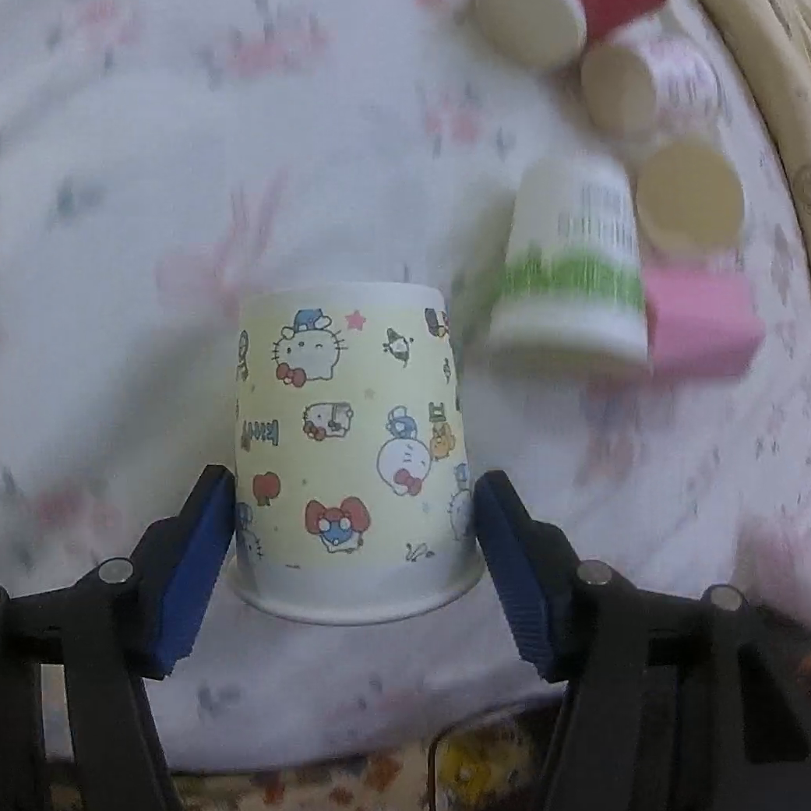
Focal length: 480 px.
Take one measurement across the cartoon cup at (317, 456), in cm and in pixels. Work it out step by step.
Actual size: about 5.3 cm
Opposite edges: (235, 464), (464, 443)
Size in pixels = sqrt((464 - 235)^2 + (464 - 443)^2) = 230 px
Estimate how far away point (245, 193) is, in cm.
16.5
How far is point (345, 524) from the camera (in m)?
0.092
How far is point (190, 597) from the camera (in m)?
0.078
